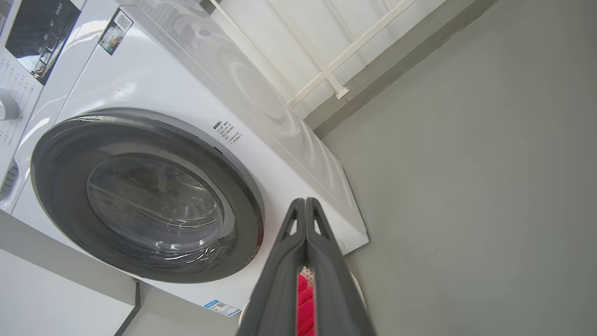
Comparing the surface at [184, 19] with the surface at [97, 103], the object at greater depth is the surface at [184, 19].
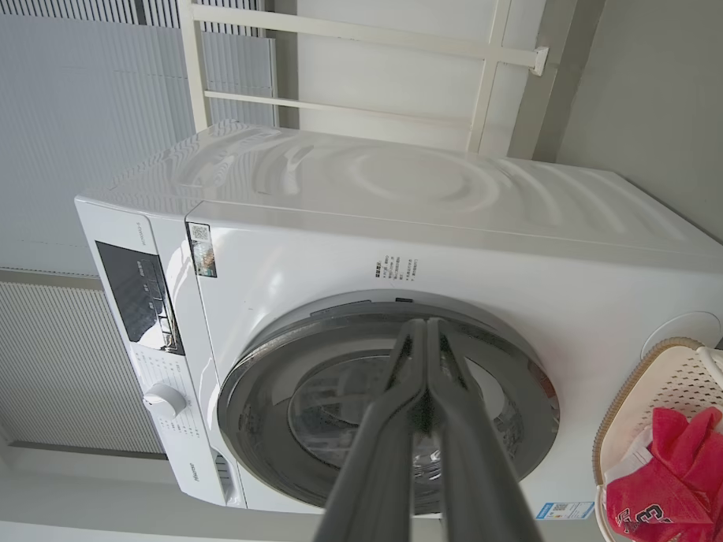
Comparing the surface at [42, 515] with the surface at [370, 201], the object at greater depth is the surface at [42, 515].
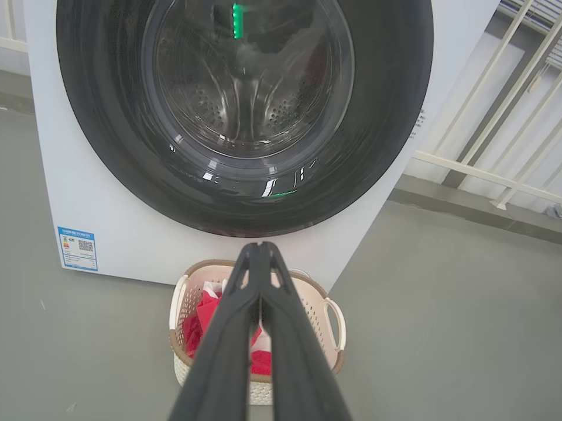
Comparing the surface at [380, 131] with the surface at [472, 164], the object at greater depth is the surface at [472, 164].
